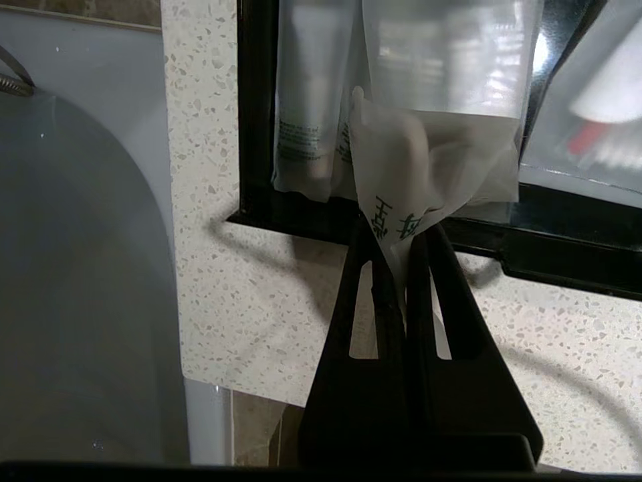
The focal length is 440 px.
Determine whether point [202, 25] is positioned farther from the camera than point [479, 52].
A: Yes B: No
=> A
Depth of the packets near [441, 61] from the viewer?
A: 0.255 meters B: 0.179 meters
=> B
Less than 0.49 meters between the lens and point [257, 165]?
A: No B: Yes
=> B
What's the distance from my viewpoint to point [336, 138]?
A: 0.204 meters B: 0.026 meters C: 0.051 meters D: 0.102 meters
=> A
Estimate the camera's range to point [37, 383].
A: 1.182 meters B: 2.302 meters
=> A
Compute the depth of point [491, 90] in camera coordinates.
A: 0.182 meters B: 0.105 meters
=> A
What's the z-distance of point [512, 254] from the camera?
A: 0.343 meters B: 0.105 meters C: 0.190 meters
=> C
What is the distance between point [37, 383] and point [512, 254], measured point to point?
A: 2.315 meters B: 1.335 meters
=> B
